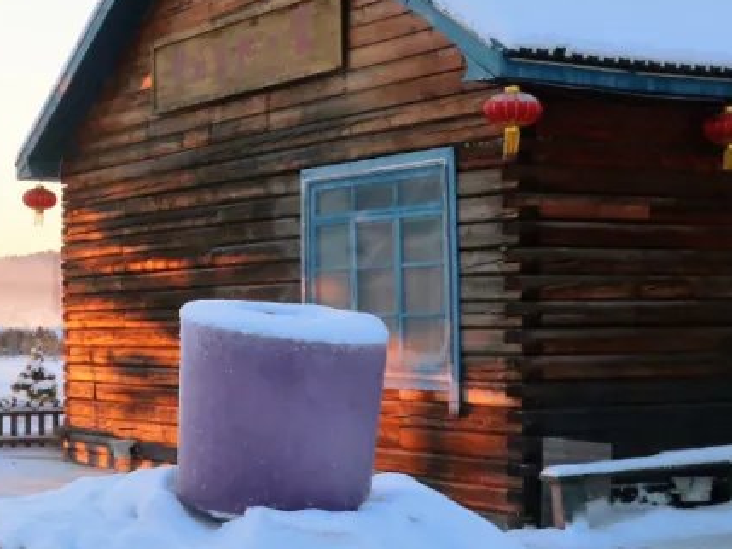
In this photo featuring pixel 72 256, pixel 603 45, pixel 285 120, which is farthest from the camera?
pixel 72 256

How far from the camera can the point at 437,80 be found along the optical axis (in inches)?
425

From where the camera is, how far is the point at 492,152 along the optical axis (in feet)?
33.9

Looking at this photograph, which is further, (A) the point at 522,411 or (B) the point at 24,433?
(B) the point at 24,433

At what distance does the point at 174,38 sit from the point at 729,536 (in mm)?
6920

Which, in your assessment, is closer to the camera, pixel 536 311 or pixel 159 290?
pixel 536 311

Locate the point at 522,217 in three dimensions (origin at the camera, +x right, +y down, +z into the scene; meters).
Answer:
(1.08, -0.41, 10.22)

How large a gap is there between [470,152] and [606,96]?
106 centimetres

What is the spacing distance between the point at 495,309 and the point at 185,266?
4358 millimetres

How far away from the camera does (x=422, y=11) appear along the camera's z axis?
10080mm

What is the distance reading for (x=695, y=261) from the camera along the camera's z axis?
441 inches

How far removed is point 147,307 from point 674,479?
230 inches

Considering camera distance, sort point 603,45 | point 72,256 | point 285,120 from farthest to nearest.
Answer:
point 72,256 → point 285,120 → point 603,45

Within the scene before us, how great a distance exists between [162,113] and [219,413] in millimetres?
11446

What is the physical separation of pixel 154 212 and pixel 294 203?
2545 millimetres

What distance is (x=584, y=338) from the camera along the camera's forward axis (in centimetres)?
1055

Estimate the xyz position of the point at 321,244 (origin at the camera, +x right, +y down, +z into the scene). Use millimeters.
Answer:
(-371, -250, 12059)

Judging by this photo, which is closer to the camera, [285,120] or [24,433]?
[285,120]

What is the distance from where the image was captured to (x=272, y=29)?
12.5 meters

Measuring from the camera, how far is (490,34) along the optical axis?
9481 millimetres

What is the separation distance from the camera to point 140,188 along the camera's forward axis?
47.9ft

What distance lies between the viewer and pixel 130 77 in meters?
14.7

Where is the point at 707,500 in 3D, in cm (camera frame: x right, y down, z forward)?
(241, 160, 1091)
